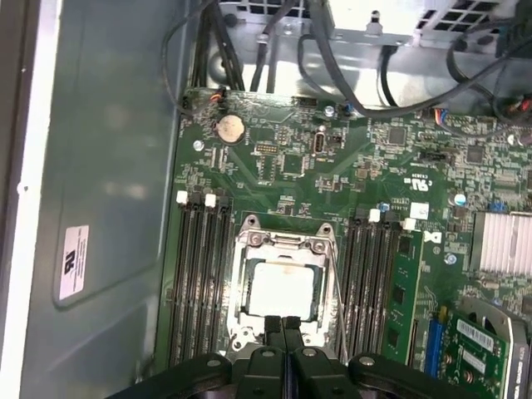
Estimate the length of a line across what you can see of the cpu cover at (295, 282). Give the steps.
True size ≈ 7.5 cm
Opposite edges: (232, 281), (334, 283)
Size in the image = sqrt((334 - 232)^2 + (283 - 281)^2) = 102 px
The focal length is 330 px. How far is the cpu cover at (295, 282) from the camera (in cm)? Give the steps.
Distance from the camera = focal length * true size / size in the image = 330 * 7.5 / 102 = 24.3 cm
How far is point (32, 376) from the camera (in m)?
0.120
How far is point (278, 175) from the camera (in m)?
0.246
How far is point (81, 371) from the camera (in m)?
0.159
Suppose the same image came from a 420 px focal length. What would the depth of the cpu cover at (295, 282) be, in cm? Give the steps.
Distance from the camera = focal length * true size / size in the image = 420 * 7.5 / 102 = 30.9 cm
